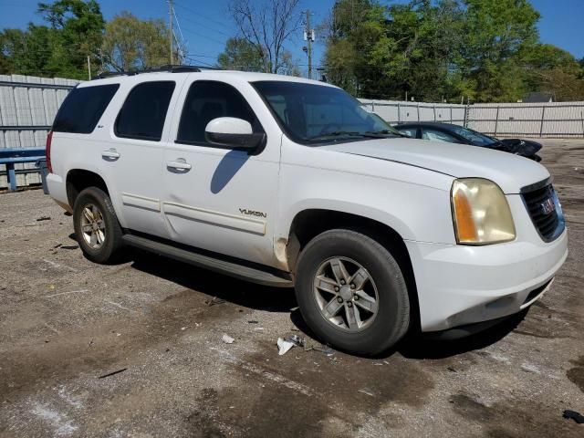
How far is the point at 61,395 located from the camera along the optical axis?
3072mm

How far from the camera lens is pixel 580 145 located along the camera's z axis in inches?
1104

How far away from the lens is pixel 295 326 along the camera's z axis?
4.06 metres

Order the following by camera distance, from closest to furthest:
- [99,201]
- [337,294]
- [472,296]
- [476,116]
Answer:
[472,296]
[337,294]
[99,201]
[476,116]

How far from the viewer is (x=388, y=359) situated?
3510 mm

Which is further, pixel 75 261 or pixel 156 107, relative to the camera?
pixel 75 261

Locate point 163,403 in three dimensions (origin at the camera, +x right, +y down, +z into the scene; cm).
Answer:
(-74, 107, 298)

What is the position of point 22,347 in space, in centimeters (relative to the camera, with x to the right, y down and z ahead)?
(-194, 92, 372)

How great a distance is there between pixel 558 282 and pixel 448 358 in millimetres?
2238

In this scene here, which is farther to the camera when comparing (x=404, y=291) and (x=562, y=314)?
(x=562, y=314)

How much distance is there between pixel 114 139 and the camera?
4.99 meters

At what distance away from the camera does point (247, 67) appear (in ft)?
140

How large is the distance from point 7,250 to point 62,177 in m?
1.42

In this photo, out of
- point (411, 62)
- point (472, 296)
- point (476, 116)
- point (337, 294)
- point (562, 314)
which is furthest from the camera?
point (411, 62)

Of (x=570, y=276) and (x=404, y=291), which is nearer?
(x=404, y=291)

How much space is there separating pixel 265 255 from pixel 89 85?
3197 mm

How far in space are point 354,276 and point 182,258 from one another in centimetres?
172

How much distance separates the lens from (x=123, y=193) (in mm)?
4926

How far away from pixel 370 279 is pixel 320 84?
2.29 meters

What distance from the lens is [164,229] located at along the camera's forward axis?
4.61 meters

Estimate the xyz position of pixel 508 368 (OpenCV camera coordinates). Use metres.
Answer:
(1.42, 0.98, 3.39)

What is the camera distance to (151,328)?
403 cm

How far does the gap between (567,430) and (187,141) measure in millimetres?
3331
